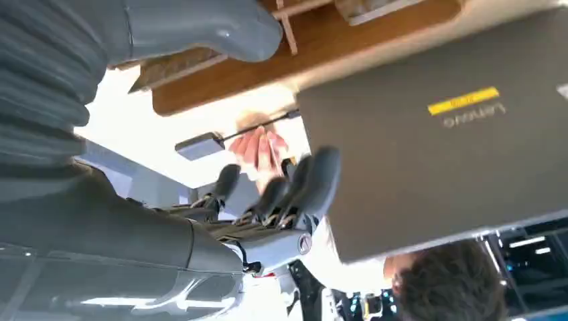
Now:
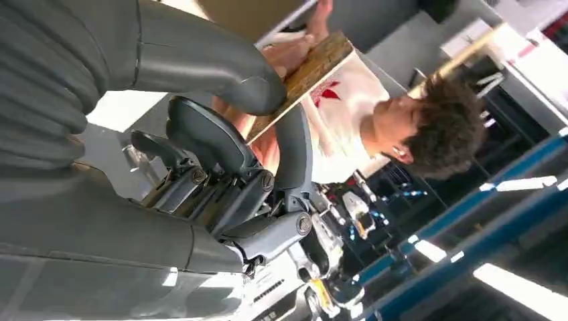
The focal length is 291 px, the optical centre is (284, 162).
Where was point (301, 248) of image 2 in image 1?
[301, 318]
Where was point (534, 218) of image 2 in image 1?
out of view
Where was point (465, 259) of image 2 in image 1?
out of view
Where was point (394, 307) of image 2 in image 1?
out of view
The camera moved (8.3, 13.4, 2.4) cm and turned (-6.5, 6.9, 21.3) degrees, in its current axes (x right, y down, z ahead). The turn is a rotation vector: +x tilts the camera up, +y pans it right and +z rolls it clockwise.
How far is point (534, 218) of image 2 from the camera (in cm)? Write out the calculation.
In image 1: out of view, so can't triangulate
Depth: about 324.0 cm
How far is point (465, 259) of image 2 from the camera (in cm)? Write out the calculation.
In image 1: out of view, so can't triangulate
Depth: about 341.4 cm
